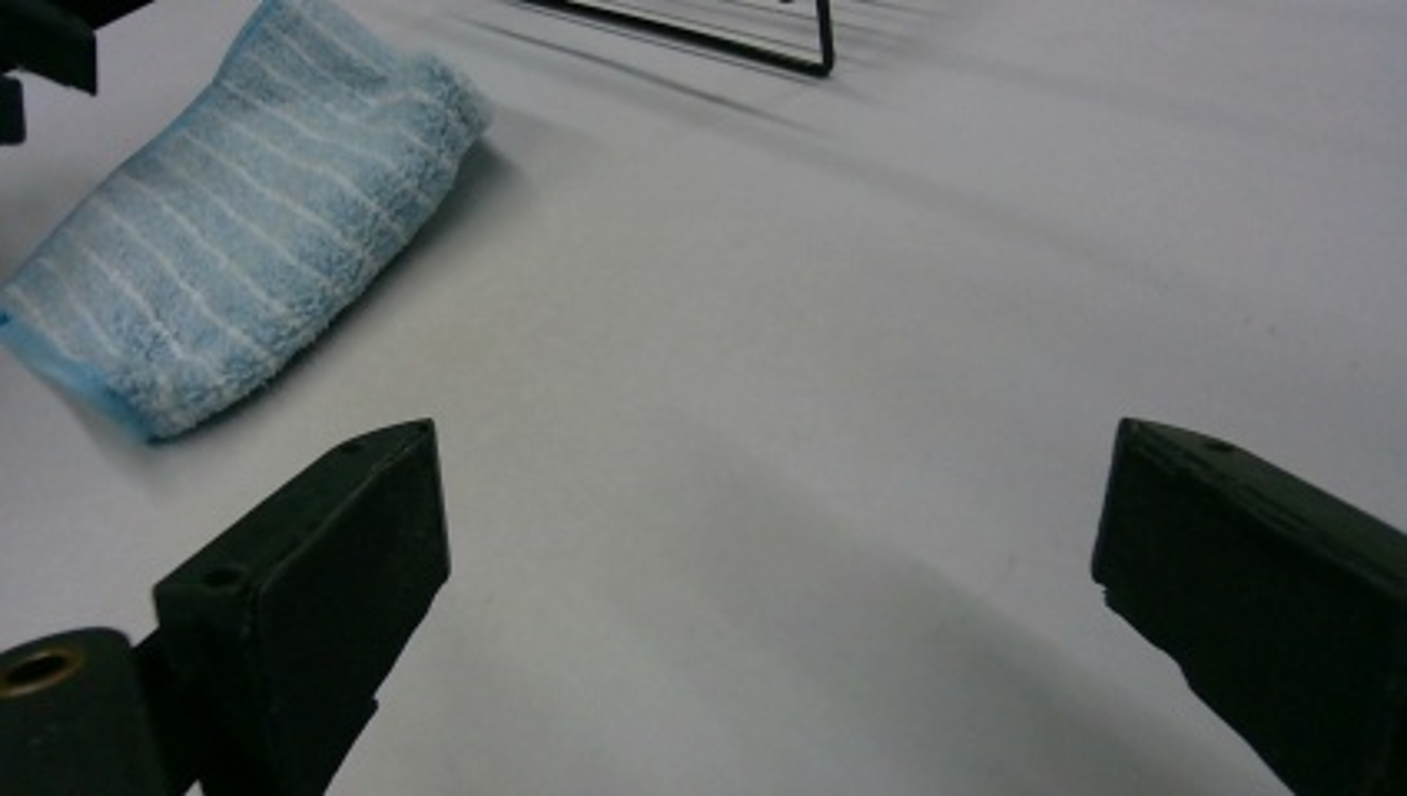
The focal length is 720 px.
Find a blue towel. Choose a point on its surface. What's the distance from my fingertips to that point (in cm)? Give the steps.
Where the fingertips would meet: pixel (759, 439), depth ≈ 11.2 cm
Blue towel: pixel (240, 227), depth ≈ 23.6 cm
Forward = object depth - fingertip depth = 23.6 - 11.2 = 12.4 cm
Right of the fingertips ≈ -16.1 cm
Down from the fingertips ≈ -6.3 cm
Distance = √(forward² + right² + down²) = √(12.4² + (-16.1)² + (-6.3)²) = 21.3 cm
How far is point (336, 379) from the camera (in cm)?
21.2
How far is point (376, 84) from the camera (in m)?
0.27
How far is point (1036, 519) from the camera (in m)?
0.14
